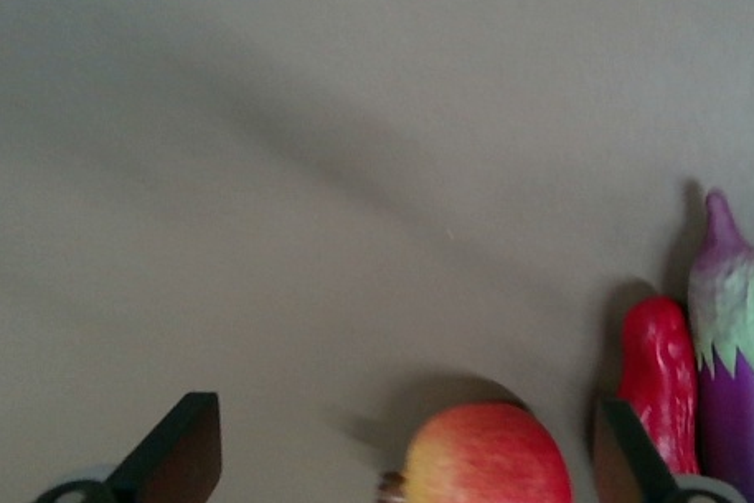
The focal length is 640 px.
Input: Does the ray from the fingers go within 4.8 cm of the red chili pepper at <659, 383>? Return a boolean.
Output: false
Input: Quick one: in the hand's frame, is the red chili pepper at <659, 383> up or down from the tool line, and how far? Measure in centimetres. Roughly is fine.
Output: down by 3 cm
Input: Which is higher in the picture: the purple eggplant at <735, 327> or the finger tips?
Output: the purple eggplant at <735, 327>
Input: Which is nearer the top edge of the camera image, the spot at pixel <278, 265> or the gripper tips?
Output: the spot at pixel <278, 265>
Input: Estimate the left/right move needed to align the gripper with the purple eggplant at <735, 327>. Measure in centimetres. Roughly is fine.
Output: right by 13 cm
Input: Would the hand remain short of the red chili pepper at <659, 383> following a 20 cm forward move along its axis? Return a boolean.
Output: false
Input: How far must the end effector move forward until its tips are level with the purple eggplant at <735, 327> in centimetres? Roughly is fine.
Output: around 10 cm
